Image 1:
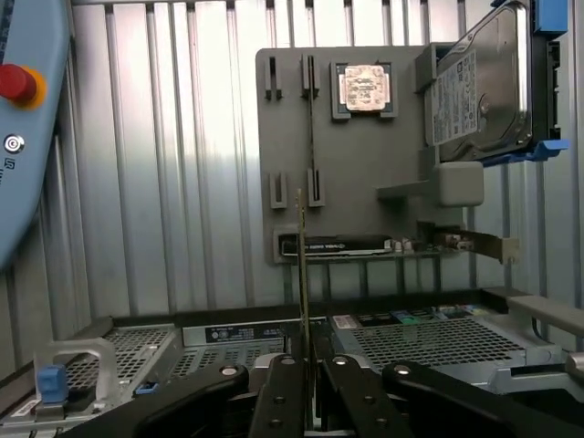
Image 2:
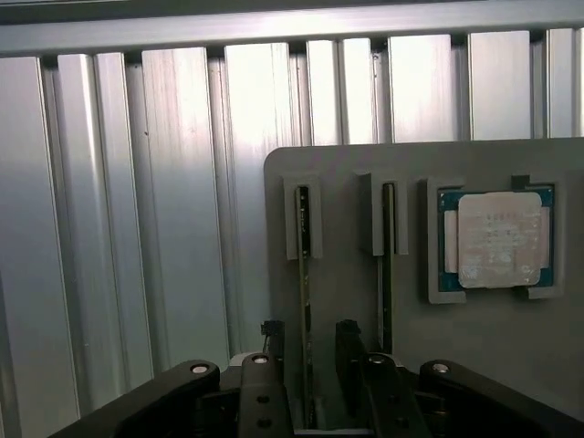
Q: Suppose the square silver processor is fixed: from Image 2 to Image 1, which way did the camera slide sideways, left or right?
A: Right
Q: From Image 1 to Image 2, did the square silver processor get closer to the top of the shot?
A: No
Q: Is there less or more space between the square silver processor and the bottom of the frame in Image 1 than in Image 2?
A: More
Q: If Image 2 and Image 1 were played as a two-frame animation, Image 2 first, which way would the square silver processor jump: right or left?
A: Left
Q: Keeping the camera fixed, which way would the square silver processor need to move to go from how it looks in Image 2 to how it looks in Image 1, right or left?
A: Left
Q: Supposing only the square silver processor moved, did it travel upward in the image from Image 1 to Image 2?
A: No
